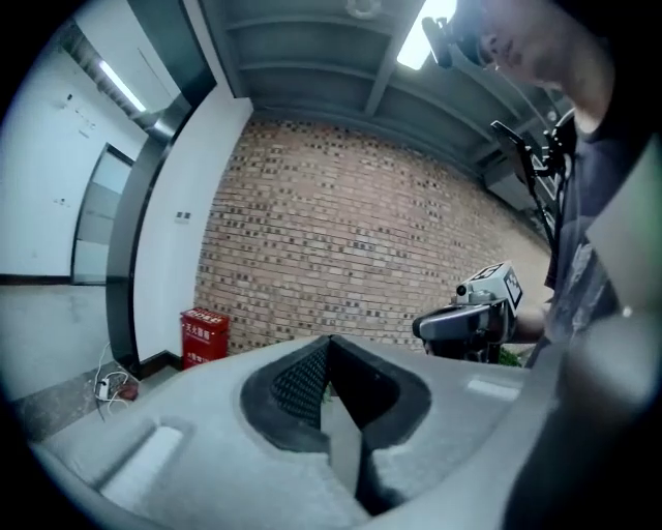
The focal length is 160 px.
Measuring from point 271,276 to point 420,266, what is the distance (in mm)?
1375

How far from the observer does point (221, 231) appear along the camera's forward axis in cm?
118.6

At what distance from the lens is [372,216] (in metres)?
1.373

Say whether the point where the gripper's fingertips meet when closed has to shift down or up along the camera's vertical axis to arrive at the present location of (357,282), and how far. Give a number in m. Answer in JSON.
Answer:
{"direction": "down", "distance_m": 0.131}

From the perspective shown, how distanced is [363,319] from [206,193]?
1.796 meters

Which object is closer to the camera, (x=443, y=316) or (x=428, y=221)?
(x=443, y=316)

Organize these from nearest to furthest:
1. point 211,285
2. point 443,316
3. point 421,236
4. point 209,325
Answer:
point 443,316, point 209,325, point 211,285, point 421,236

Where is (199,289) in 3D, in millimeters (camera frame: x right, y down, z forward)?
(-1194, 257, 1124)

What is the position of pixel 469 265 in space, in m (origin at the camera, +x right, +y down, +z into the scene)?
(1.617, 0.059, 1.501)

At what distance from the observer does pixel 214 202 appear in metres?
1.189

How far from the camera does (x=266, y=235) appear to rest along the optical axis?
4.060 ft

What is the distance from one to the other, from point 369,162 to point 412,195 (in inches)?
21.99

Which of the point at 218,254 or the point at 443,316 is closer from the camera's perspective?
the point at 443,316

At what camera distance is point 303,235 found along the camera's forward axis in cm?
127.9

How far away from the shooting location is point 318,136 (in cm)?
136.8

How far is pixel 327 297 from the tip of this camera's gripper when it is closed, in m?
1.188

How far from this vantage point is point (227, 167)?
1.223 metres

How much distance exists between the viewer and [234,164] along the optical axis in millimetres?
1234

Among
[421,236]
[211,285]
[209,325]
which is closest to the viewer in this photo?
[209,325]

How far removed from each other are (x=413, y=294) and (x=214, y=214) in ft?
6.544

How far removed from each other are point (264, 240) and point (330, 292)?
2.311ft

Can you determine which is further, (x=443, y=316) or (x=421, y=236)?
(x=421, y=236)

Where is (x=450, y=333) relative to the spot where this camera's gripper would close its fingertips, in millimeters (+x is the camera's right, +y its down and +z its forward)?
(136, 37, 44)

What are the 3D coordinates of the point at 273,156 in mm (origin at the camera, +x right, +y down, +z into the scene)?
(-576, -1008, 1291)

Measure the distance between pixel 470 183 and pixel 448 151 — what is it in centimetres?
55.6

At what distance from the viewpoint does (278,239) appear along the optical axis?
1.250 meters

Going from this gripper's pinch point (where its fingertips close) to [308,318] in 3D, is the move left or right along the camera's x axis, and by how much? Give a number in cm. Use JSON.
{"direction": "left", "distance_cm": 20.9}
